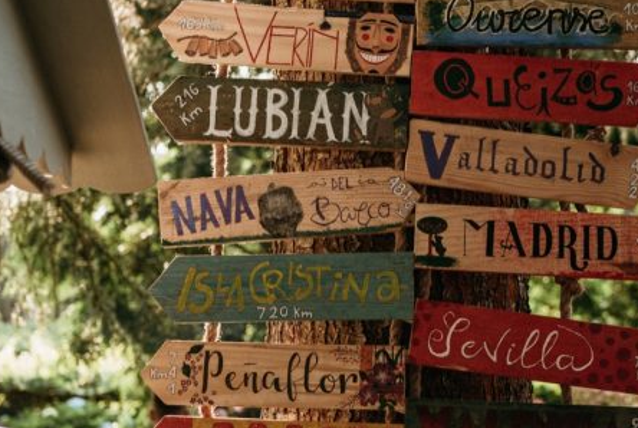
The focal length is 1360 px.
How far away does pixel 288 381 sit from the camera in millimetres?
2710

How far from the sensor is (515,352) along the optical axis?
8.78 feet

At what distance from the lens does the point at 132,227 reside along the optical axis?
7.46 metres

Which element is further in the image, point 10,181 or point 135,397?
point 135,397

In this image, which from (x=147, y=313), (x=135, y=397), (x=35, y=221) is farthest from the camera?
(x=135, y=397)

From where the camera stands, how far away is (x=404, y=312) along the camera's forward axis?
2.65 m

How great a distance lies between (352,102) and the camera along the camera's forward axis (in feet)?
9.09

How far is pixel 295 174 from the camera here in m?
2.74

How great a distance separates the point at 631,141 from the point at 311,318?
4.58 metres

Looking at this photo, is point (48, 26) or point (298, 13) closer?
point (48, 26)

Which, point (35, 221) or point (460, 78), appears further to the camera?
point (35, 221)

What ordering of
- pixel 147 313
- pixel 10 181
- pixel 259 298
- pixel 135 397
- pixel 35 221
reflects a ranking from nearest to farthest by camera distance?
pixel 10 181, pixel 259 298, pixel 35 221, pixel 147 313, pixel 135 397

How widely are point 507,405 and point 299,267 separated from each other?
0.49m

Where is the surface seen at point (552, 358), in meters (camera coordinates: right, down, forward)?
(0.46, 0.28, 2.67)

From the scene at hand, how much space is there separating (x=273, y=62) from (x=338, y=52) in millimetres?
134

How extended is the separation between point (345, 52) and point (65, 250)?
2950 mm

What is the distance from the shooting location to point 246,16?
9.19 ft

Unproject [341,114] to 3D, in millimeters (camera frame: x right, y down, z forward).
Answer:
(46, -203, 2770)

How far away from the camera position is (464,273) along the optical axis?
283 cm

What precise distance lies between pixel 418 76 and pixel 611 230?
494 millimetres

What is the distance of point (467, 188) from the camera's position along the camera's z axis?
2.74 m

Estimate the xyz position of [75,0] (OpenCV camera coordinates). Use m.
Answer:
(-0.37, -0.33, 2.12)

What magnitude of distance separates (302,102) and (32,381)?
962cm
